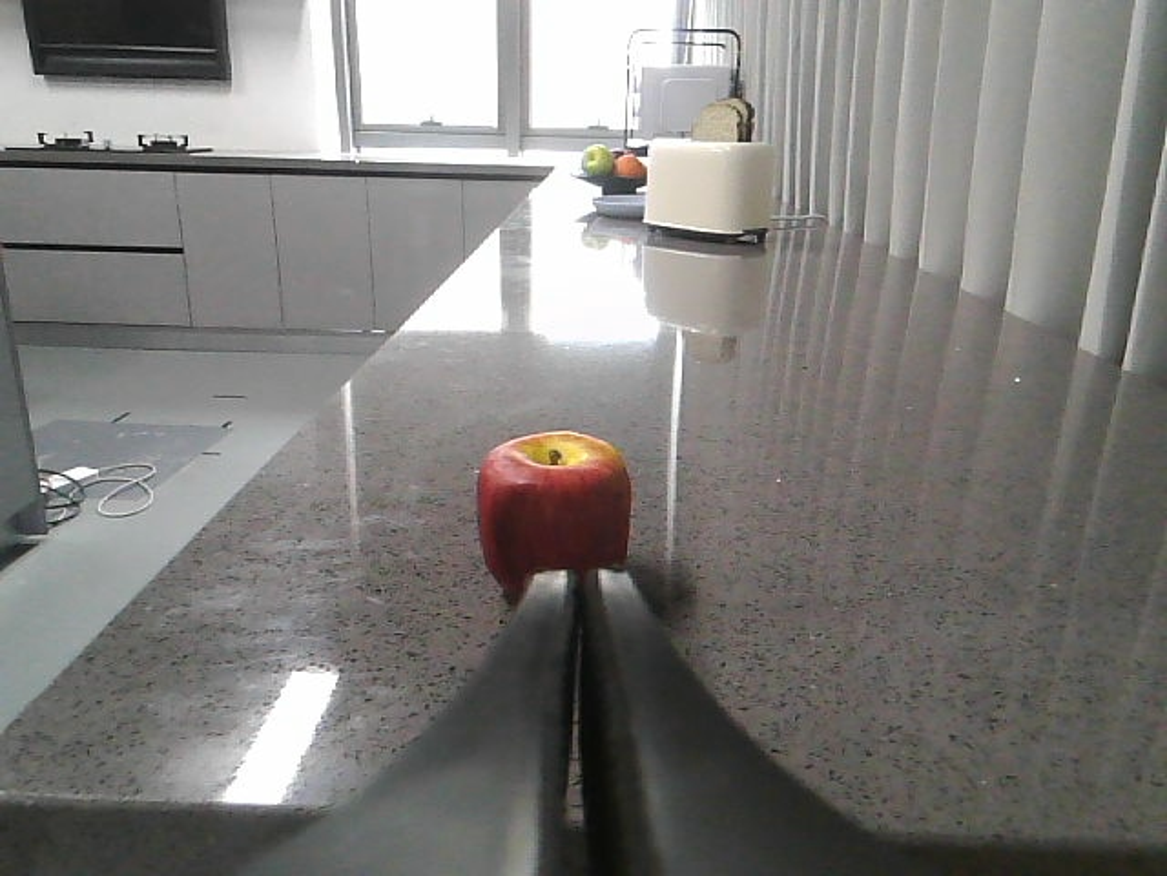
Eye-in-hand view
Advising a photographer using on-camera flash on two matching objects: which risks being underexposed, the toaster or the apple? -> the toaster
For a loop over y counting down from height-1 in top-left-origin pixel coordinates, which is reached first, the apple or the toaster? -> the apple
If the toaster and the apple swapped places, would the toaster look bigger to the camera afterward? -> yes
